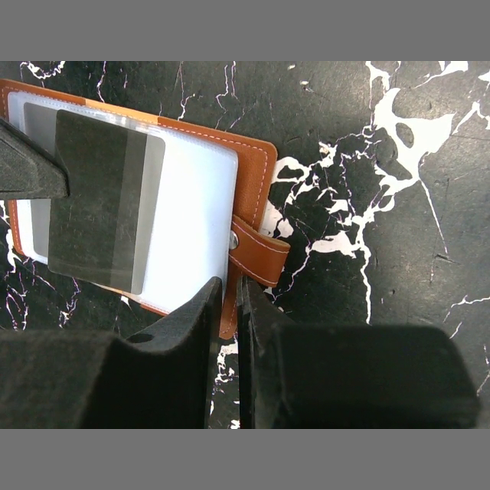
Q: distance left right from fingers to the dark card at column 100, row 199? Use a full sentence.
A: To be in line with the dark card at column 100, row 199, the fingertips should slide 6.5 cm to the left.
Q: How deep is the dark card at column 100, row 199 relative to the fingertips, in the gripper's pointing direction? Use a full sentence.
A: The axial distance from the jaws to the dark card at column 100, row 199 is 3.5 cm.
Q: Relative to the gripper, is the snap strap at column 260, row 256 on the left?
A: No.
